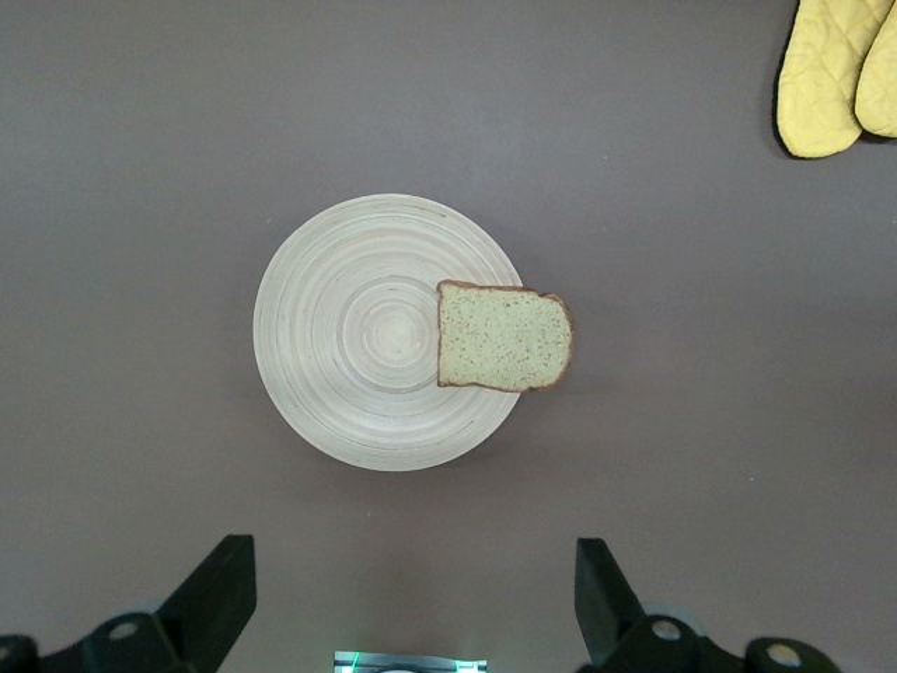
(1) How wide must the gripper open to fit around the bread at (506, 337)?
1) 20.9 cm
2) 9.2 cm
3) 13.9 cm
Solution: 3
(2) Find the distance between the plate at (346, 328) and the camera.
1) 132.2 cm
2) 27.9 cm
3) 60.7 cm
Solution: 3
